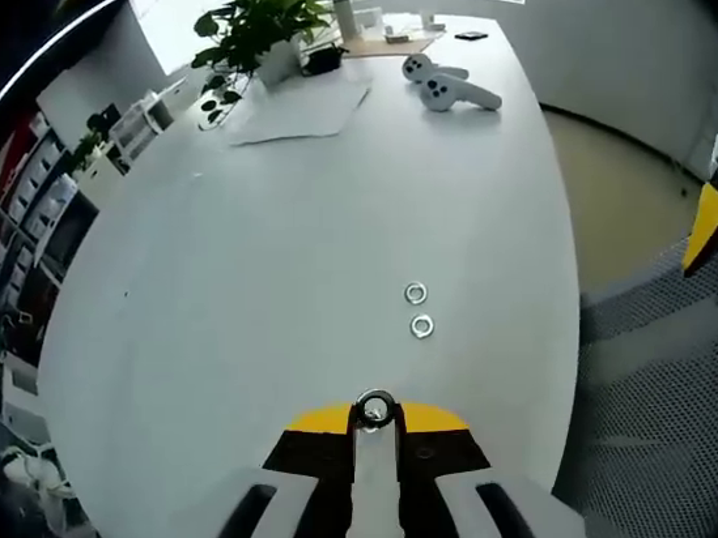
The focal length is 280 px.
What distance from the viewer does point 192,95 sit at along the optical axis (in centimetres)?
221.7

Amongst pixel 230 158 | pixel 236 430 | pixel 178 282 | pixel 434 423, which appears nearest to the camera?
pixel 434 423

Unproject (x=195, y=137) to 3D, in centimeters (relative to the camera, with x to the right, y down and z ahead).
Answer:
(-43.6, -35.3, 58.4)

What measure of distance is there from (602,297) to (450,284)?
149 mm

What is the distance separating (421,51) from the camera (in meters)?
0.592

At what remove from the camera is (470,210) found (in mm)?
270

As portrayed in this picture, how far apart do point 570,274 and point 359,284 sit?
208 mm

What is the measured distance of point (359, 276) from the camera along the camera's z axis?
0.259 meters

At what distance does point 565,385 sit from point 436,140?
331mm

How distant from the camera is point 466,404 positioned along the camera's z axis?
0.182 meters

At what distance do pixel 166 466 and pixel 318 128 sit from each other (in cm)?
53.0

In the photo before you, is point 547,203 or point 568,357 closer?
point 568,357

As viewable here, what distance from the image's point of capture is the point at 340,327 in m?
0.237

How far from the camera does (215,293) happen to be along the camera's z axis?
11.45 inches

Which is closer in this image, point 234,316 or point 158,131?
point 234,316

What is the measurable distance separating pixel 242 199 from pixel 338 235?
0.586 feet

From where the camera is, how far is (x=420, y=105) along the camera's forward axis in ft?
1.323

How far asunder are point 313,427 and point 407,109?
46.4 centimetres

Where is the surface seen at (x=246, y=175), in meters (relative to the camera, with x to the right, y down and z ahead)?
(-0.179, -0.149, 0.398)

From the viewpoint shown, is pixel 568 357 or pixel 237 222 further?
pixel 237 222

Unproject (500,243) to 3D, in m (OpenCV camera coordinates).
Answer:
(0.137, -0.026, 0.244)

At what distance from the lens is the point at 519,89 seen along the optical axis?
40.2 centimetres

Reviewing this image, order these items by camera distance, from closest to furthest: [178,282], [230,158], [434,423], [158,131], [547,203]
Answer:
1. [434,423]
2. [547,203]
3. [178,282]
4. [230,158]
5. [158,131]
